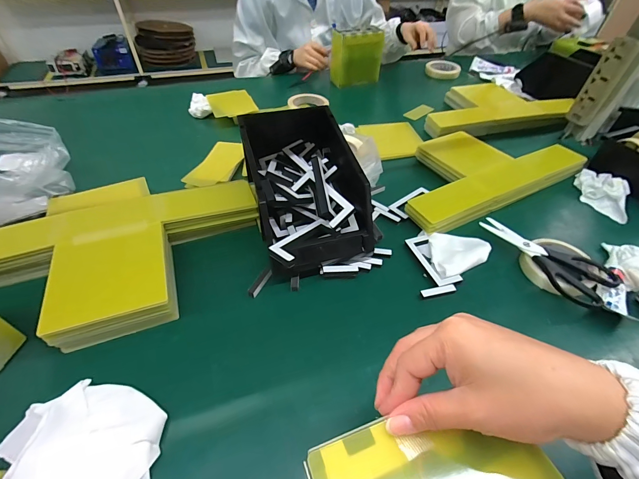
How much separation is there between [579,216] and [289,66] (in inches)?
35.15

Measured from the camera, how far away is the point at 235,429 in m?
0.326

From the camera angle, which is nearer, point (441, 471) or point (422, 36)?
point (441, 471)

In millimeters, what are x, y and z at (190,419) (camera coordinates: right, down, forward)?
(-136, 190, 332)

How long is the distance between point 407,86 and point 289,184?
86.8cm

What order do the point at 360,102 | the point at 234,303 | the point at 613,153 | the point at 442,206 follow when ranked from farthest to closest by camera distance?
the point at 360,102 → the point at 613,153 → the point at 442,206 → the point at 234,303

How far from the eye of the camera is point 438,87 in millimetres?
1085

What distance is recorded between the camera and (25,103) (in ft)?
2.619

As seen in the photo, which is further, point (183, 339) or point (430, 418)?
point (183, 339)

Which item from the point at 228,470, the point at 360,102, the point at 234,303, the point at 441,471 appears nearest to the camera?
the point at 441,471

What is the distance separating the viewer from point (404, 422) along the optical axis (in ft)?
0.650

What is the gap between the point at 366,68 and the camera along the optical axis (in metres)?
0.960

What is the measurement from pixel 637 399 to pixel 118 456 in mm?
387

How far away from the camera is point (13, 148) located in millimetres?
639

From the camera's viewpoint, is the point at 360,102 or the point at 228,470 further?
the point at 360,102

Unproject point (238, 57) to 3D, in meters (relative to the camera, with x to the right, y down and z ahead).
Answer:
(-0.272, -0.612, 1.056)

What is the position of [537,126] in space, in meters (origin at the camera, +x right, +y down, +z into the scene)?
(0.548, -0.283, 0.789)

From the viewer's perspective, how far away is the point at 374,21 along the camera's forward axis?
3.618 feet

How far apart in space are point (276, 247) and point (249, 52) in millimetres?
901

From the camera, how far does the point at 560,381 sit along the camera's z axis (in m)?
0.163

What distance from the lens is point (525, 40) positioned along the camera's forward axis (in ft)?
4.245

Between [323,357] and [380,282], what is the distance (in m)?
0.143

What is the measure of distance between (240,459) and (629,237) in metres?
0.688
